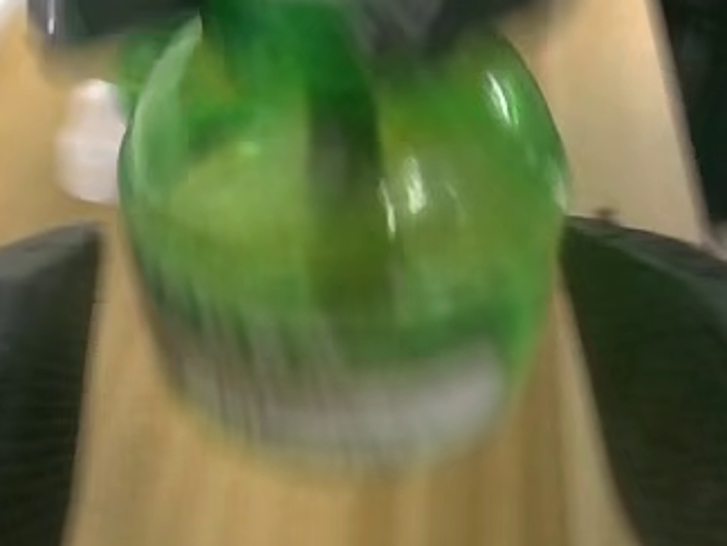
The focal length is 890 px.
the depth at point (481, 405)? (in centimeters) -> approx. 9.9 cm
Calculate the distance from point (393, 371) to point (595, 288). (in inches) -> approx. 0.9 in
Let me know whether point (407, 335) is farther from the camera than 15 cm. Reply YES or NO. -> NO
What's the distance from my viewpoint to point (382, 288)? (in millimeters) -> approx. 87 mm
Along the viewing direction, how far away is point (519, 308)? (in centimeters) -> approx. 9.5 cm
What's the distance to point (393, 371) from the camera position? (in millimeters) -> approx. 91 mm
